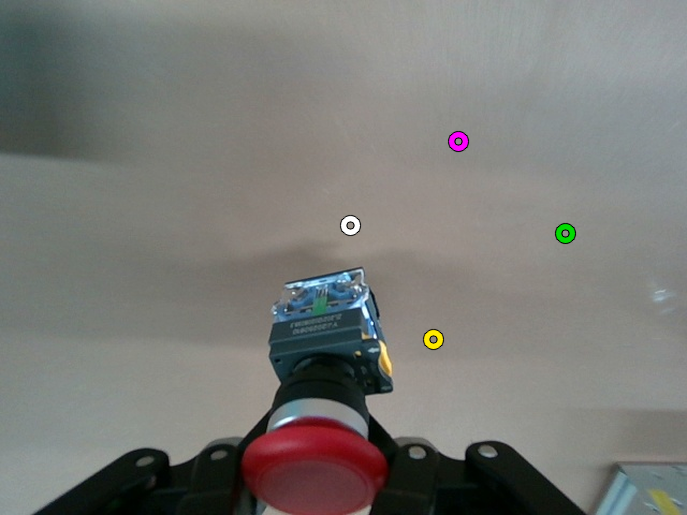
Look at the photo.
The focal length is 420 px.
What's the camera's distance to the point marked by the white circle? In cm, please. 19
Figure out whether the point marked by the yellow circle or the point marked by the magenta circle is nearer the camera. point marked by the magenta circle
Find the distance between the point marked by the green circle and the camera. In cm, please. 19
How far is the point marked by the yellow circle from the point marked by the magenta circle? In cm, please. 10
